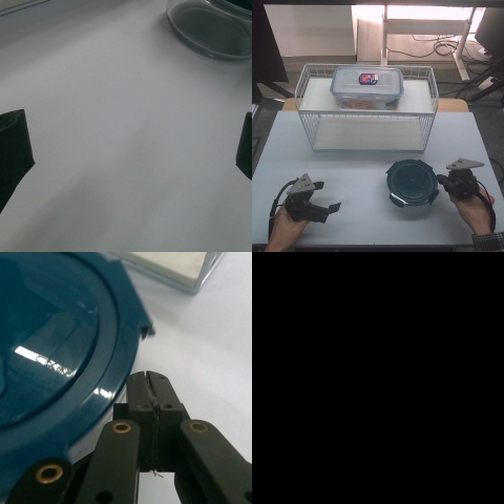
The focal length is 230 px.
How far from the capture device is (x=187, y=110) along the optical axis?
198 millimetres

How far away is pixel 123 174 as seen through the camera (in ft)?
0.495

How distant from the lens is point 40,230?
12.1 centimetres

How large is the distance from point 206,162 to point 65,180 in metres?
0.102

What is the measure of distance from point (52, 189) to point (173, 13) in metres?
0.261

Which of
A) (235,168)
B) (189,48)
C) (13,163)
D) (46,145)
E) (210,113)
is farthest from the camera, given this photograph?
(189,48)

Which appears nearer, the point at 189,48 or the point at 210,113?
the point at 210,113

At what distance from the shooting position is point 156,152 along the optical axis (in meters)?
0.166

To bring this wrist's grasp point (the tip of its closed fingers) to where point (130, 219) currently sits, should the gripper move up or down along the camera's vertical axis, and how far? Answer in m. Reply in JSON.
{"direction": "down", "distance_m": 0.054}

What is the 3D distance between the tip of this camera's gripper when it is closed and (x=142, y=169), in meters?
0.052

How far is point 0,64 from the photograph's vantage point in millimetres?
182

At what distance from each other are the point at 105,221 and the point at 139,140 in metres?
0.062

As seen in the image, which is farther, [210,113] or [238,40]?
[238,40]

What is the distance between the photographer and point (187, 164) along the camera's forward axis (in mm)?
167

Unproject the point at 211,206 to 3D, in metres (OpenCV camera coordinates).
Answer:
(0.057, 0.053, 0.152)

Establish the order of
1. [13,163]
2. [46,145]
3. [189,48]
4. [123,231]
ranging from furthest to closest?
[189,48] → [46,145] → [123,231] → [13,163]

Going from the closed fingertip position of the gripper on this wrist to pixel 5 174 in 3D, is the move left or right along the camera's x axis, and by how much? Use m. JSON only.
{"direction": "left", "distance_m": 0.048}

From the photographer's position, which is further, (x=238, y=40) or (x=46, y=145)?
(x=238, y=40)

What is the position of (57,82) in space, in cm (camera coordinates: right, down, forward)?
(-5.6, -3.6, 18.4)

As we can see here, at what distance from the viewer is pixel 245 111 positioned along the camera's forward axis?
214 millimetres

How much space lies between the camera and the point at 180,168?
0.163 m

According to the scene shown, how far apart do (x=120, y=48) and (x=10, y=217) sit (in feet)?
0.570

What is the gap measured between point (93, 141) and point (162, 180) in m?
0.054

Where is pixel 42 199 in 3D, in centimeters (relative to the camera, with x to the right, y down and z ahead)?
(-4.9, 4.3, 13.1)

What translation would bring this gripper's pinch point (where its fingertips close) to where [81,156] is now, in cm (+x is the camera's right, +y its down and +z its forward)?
(-3.6, 1.8, 4.0)

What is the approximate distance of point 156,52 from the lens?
0.237m

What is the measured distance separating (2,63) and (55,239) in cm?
14.4
